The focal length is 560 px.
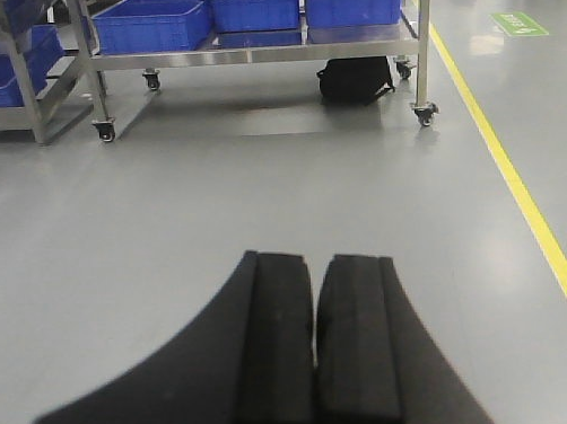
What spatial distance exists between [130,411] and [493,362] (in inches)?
52.98

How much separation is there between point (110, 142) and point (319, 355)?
2.507 m

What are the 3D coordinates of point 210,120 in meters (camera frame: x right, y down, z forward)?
(-0.339, -0.433, 2.623)

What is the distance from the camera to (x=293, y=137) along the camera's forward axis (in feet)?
7.865

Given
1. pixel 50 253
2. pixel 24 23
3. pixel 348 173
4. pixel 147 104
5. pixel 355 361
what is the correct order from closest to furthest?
pixel 355 361 < pixel 50 253 < pixel 348 173 < pixel 24 23 < pixel 147 104

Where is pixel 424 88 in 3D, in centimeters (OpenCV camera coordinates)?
(59.0, -51.7, 229.9)

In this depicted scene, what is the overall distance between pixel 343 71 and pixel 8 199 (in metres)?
1.532

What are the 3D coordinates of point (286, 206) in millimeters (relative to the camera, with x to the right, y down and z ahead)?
(12, -18, 1910)

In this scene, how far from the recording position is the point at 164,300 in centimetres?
154.3

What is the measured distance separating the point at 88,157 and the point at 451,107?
1618 millimetres

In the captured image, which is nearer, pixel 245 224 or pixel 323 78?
pixel 245 224

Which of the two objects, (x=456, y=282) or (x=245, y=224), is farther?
(x=245, y=224)

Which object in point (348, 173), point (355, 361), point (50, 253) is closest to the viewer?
point (355, 361)

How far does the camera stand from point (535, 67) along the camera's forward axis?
2.952 meters

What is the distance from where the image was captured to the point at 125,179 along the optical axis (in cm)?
216.2

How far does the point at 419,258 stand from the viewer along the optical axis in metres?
1.619

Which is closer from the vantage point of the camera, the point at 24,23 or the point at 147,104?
the point at 24,23

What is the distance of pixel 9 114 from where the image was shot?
7.906 feet

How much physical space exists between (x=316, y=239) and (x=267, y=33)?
4.002 feet

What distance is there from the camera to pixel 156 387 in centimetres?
7.8

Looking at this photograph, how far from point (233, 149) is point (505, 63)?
1.703 metres

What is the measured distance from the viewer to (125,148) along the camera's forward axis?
7.881ft

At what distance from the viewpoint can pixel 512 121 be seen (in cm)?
238.2
